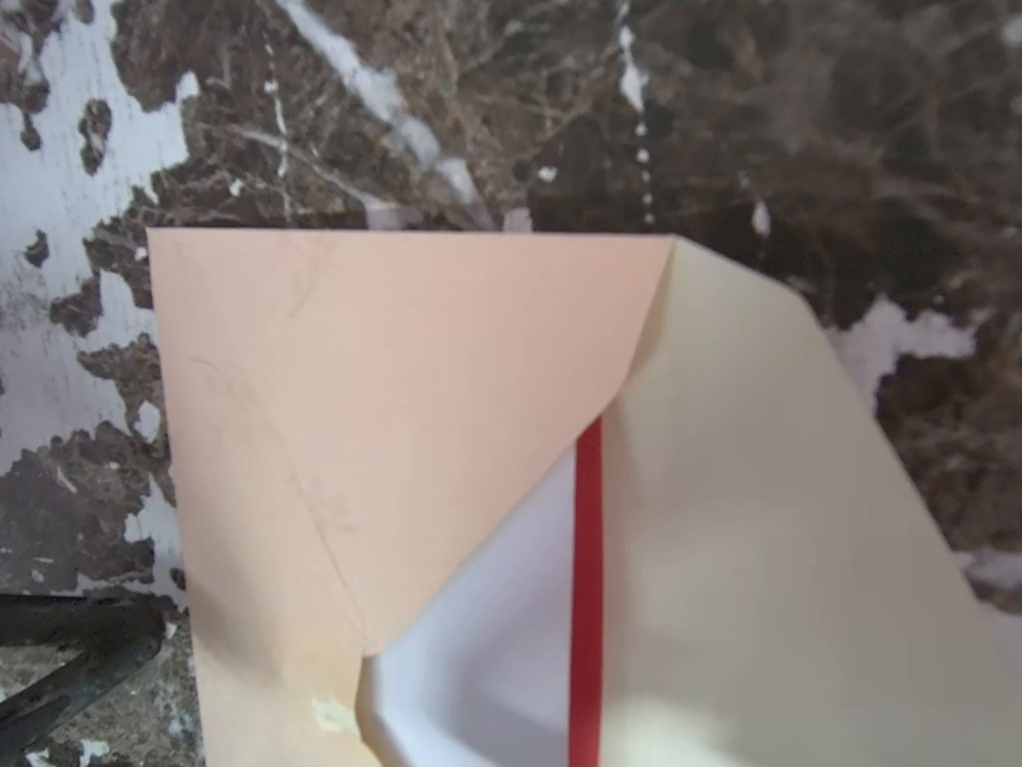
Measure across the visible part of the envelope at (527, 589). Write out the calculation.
Real size ≈ 15.9 cm
Endpoints: (188, 589), (969, 589)
Apparent size = 969 - 188 = 781 px
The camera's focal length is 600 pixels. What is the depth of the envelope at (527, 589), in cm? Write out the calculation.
Depth = focal length * real size / apparent size = 600 * 15.9 / 781 = 12.2 cm
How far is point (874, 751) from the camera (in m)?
0.096
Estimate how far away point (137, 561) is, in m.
0.152
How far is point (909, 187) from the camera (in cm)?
8.0
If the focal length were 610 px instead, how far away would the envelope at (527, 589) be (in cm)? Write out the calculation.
Depth = focal length * real size / apparent size = 610 * 15.9 / 781 = 12.4 cm
